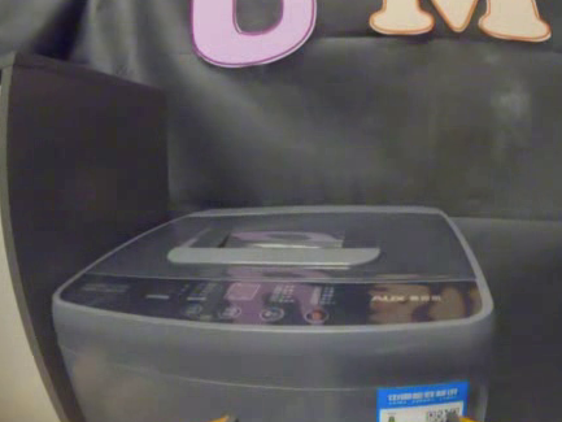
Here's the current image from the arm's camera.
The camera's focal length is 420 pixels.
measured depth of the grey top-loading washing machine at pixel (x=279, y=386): 27.1 cm
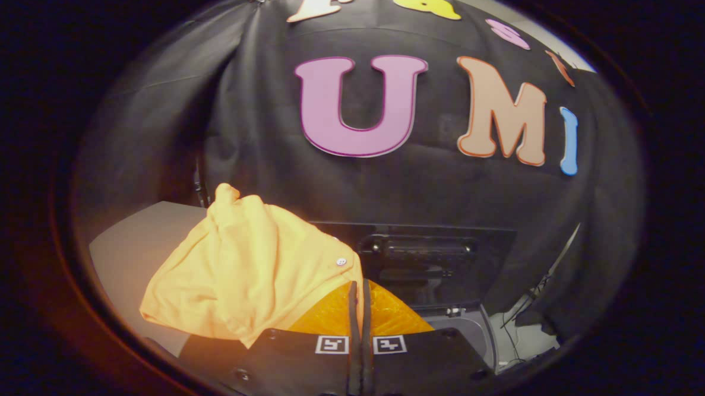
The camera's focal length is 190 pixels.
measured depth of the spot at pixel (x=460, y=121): 34.7 cm
